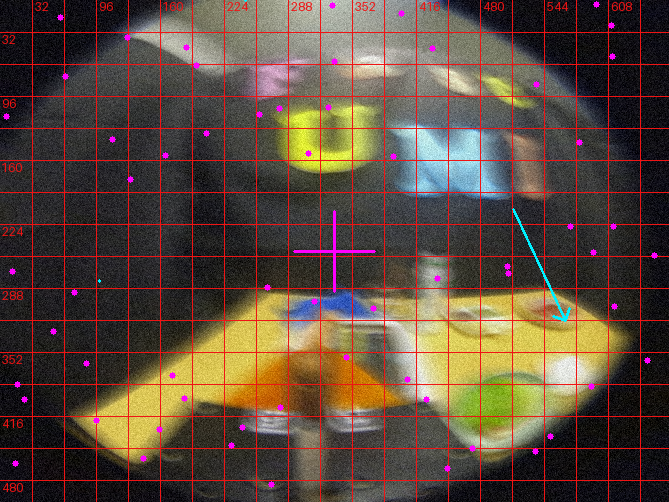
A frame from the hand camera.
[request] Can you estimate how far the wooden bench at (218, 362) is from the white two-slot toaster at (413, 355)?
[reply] A string stretched from the white two-slot toaster at (413, 355) to the wooden bench at (218, 362) would measure 35.4 cm.
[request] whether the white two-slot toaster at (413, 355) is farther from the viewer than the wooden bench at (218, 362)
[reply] no
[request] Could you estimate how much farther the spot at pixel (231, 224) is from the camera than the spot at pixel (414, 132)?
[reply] The depth of the spot at pixel (231, 224) minus the depth of the spot at pixel (414, 132) comes out to 12.4 cm.
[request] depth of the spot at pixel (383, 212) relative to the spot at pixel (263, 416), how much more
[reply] The depth offset of the spot at pixel (383, 212) relative to the spot at pixel (263, 416) is 63.4 cm.
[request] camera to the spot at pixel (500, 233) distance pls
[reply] The distance from the camera to the spot at pixel (500, 233) is 64.0 cm.
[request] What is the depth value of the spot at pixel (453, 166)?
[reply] The spot at pixel (453, 166) appears at a camera distance of 63.1 cm.
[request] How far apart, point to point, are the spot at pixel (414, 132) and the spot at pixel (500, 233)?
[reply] The spot at pixel (414, 132) and the spot at pixel (500, 233) sit about 48.0 cm from each other.
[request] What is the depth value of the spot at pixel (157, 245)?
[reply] The spot at pixel (157, 245) appears at a camera distance of 64.7 cm.
